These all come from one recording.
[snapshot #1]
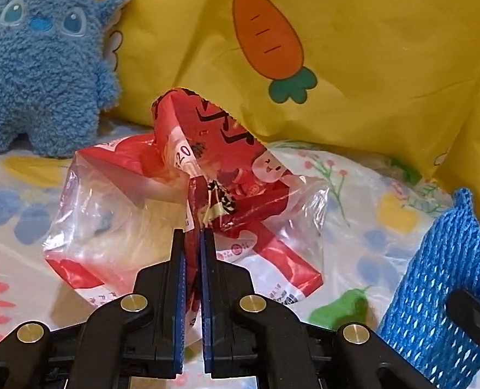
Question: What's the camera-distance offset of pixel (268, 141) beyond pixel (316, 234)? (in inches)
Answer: 11.3 in.

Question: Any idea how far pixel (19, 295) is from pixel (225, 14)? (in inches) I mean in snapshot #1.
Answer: 14.1 in.

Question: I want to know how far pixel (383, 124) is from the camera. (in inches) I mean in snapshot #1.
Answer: 16.3 in.

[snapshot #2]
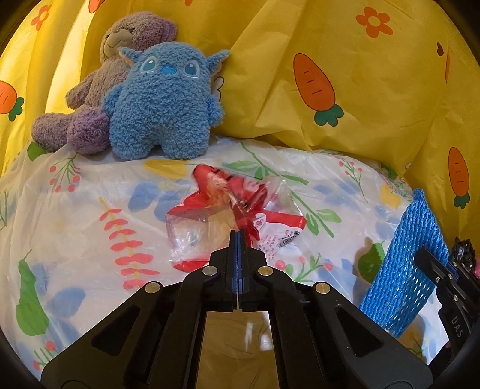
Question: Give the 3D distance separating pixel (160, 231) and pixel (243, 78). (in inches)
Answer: 9.8 in.

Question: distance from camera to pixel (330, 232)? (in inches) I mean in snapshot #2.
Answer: 8.4 in.

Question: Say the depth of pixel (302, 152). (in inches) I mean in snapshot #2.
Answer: 13.0 in.

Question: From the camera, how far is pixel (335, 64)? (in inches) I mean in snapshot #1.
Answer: 15.8 in.

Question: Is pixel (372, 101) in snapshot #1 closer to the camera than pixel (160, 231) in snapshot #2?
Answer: No.

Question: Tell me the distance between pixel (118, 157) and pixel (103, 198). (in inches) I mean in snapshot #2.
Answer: 4.0 in.

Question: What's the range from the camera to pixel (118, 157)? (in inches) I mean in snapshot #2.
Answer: 9.8 in.

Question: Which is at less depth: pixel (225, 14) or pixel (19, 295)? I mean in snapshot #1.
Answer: Pixel (19, 295).

